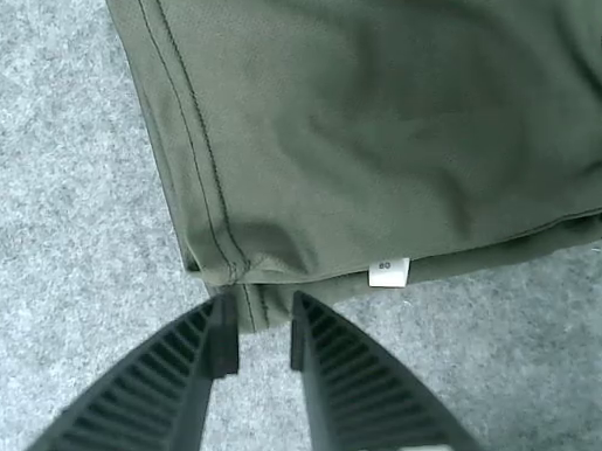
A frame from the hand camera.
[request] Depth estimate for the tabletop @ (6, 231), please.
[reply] I'd estimate 23.7 centimetres.
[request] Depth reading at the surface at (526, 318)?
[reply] Approximately 22.7 centimetres.
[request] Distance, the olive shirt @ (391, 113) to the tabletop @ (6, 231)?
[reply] approx 18.0 centimetres
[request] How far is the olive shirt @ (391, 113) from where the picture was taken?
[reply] 22.0 centimetres or so.
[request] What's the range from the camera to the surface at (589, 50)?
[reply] About 21.4 centimetres from the camera.
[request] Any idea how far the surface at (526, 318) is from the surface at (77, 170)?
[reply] Looks like 20.4 centimetres.
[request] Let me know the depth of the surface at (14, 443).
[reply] Roughly 24.8 centimetres from the viewpoint.
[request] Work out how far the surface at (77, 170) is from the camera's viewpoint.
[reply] The camera is 23.2 centimetres from the surface at (77, 170).
